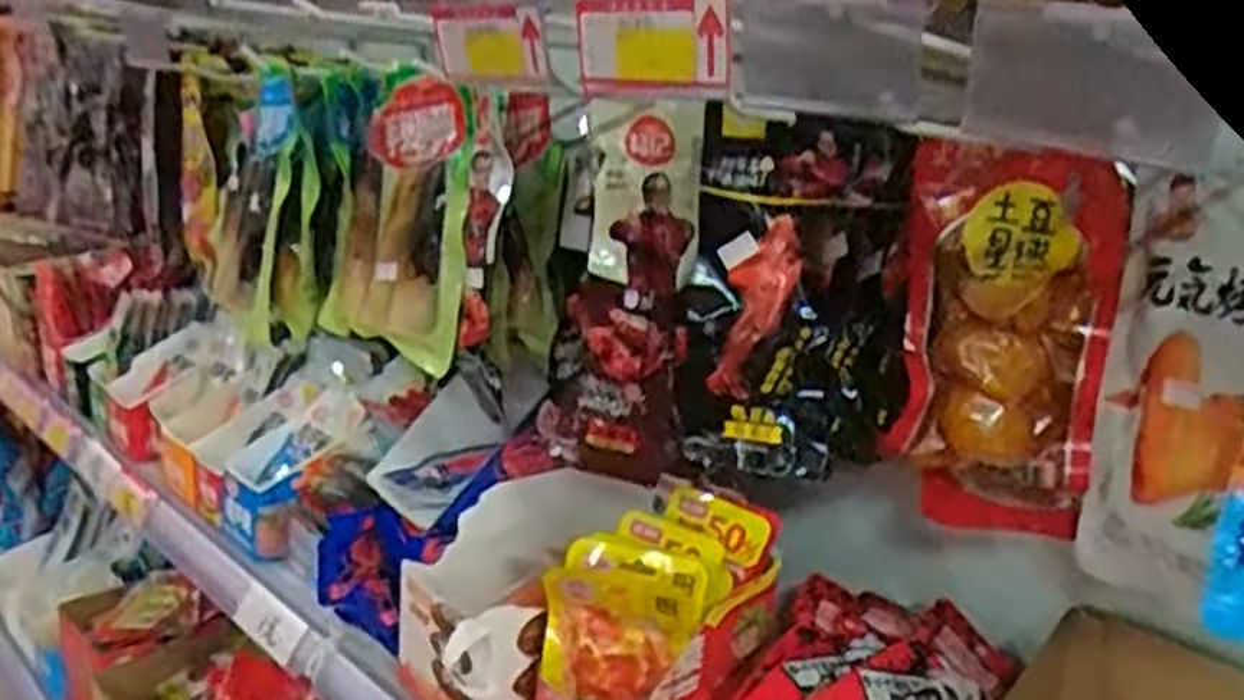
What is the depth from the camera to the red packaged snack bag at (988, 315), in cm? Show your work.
Edges: (1025, 150), (978, 530)
True span parallel to the image plane ~ 20.8 cm
Span in pixels = sqrt((1025 - 978)**2 + (530 - 150)**2) = 383 px
Focal length ~ 1050 px
Distance from the camera = focal length * true span / span in pixels = 1050 * 20.8 / 383 = 57.0 cm
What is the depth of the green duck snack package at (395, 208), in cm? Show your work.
Edges: (410, 67), (402, 356)
True span parallel to the image plane ~ 20.8 cm
Span in pixels = sqrt((410 - 402)**2 + (356 - 67)**2) = 289 px
Distance from the camera = focal length * true span / span in pixels = 1050 * 20.8 / 289 = 75.6 cm
